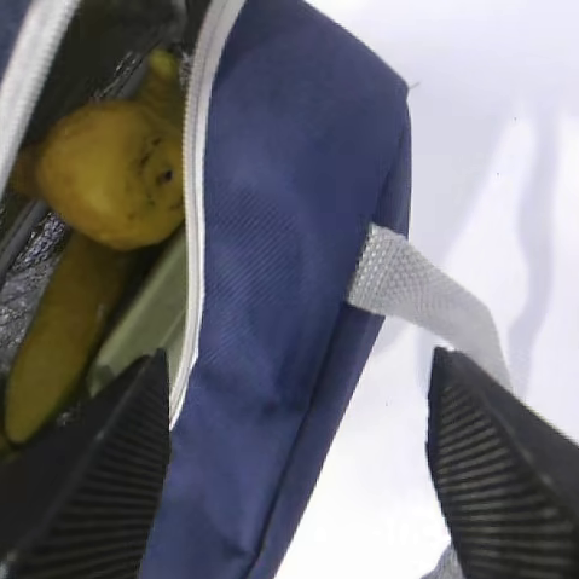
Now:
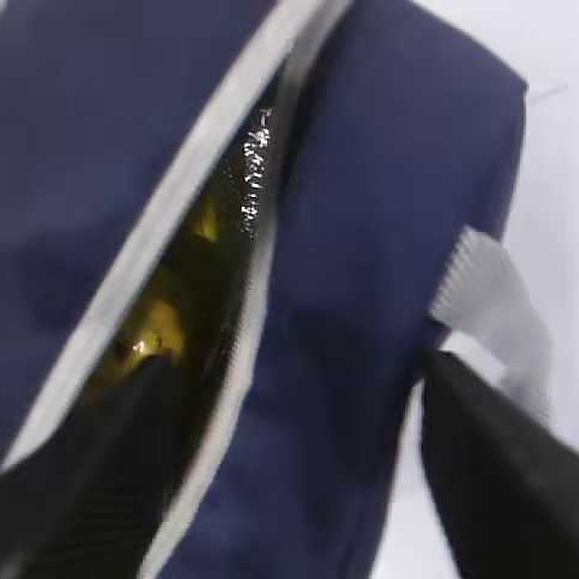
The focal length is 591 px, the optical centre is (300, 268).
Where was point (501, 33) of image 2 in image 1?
out of view
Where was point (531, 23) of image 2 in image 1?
out of view
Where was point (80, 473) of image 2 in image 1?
on the gripper
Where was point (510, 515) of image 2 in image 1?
on the gripper
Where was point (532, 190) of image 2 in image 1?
out of view
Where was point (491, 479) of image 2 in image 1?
on the gripper
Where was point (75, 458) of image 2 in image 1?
on the gripper
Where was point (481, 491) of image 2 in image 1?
on the gripper
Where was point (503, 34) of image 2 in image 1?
out of view
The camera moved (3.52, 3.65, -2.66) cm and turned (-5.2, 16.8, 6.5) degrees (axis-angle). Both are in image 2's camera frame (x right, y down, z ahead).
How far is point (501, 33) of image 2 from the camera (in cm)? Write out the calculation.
Match in image 1: out of view, so can't triangulate
Depth ≈ 36.2 cm
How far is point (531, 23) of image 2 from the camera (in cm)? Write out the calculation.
Match in image 1: out of view, so can't triangulate
Depth ≈ 36.2 cm
